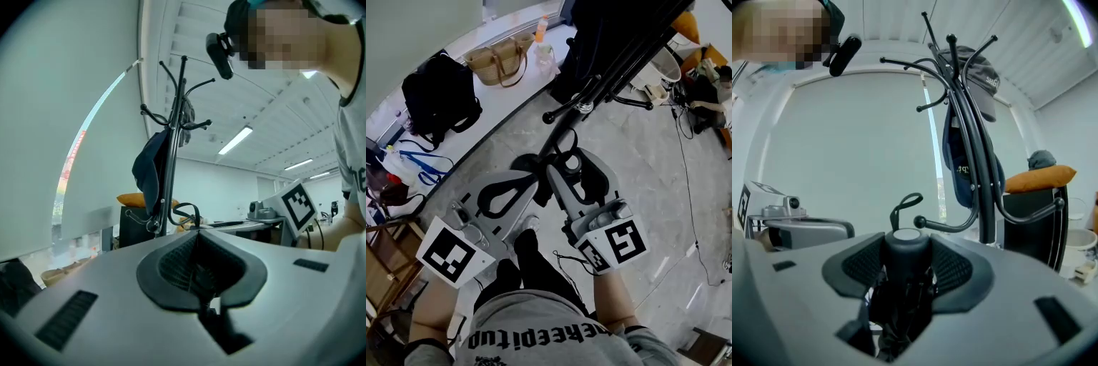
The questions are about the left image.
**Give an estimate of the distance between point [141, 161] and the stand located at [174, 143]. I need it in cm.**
Around 12.1 centimeters.

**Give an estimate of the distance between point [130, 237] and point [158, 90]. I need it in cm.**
Around 201.9 centimeters.

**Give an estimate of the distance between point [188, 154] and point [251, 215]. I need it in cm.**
Around 364.4 centimeters.

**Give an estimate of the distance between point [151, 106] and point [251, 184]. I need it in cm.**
Around 427.4 centimeters.

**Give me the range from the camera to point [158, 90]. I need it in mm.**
Around 1414 millimeters.

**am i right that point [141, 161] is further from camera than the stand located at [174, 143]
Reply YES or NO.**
NO.

